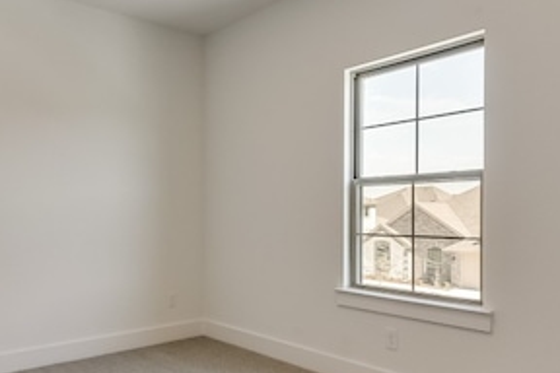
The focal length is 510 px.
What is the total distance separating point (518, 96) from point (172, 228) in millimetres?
2775

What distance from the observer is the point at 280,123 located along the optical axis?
3.94 meters

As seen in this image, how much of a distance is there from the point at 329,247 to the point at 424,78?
124cm

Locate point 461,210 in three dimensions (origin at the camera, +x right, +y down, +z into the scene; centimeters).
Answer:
(98, 15, 300)

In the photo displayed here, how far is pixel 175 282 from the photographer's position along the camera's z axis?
4.33 meters

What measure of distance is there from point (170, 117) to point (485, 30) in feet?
8.32

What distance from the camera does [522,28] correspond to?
9.02 feet

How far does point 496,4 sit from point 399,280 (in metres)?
1.63

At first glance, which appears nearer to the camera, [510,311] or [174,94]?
[510,311]

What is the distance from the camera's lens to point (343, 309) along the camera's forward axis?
11.3ft

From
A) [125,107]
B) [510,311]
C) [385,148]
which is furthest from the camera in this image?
[125,107]

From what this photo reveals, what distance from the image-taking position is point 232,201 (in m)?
4.30

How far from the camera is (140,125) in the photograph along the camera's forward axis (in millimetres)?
4162

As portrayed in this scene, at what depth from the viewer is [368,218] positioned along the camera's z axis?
349 centimetres

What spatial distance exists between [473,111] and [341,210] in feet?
3.34

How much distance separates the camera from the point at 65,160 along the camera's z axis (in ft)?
12.0

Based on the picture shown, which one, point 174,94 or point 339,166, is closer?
point 339,166

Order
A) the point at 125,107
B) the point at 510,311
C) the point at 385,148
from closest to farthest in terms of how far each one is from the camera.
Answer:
the point at 510,311 → the point at 385,148 → the point at 125,107

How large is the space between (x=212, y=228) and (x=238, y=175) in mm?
570

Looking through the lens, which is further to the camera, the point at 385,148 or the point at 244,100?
the point at 244,100

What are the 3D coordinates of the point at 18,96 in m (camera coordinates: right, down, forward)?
(-1.88, -0.64, 3.40)

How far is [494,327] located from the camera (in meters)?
2.76

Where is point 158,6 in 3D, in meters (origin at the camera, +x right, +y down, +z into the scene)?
(-0.99, -1.41, 3.96)
